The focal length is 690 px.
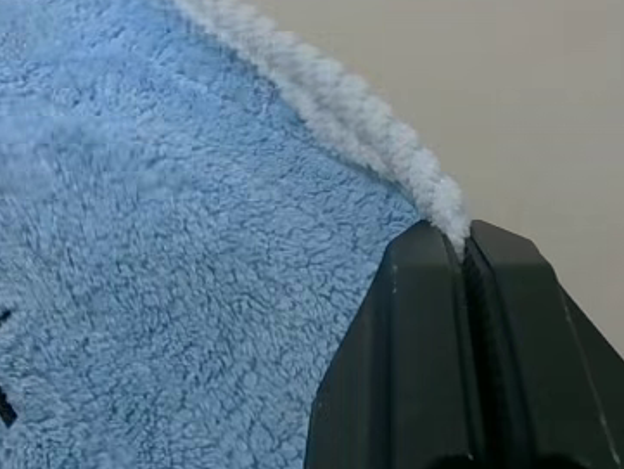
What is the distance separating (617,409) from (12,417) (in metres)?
0.08

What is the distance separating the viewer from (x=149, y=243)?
10.9cm

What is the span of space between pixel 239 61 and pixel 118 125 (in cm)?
2.3

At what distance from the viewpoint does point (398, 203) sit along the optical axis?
99mm

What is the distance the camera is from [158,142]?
0.11 m

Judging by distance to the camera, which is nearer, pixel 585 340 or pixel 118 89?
pixel 585 340

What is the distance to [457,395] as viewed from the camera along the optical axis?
0.202 feet

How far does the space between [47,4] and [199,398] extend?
81 mm

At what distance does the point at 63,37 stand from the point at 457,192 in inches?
3.17

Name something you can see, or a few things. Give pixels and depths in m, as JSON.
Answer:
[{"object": "hem", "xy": [336, 111], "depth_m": 0.105}]

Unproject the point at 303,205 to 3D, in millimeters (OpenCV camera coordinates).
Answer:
(-1, -5, 105)

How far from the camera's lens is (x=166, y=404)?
0.10m

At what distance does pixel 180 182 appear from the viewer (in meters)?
0.11

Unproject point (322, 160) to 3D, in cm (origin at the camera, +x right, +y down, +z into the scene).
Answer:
(0.2, -1.2, 10.5)

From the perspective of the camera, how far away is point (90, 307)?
0.11 meters

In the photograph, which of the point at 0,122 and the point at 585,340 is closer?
the point at 585,340

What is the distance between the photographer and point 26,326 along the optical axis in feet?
0.35
